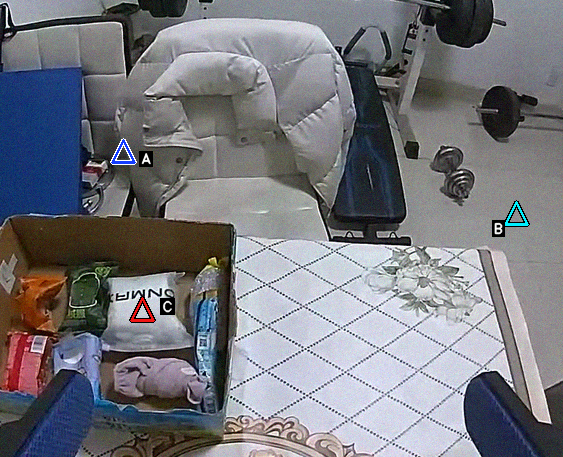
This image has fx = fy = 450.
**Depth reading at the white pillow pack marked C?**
53.2cm

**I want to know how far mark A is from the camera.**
110.5cm

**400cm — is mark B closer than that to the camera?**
Yes

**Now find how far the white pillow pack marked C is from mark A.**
69.1cm

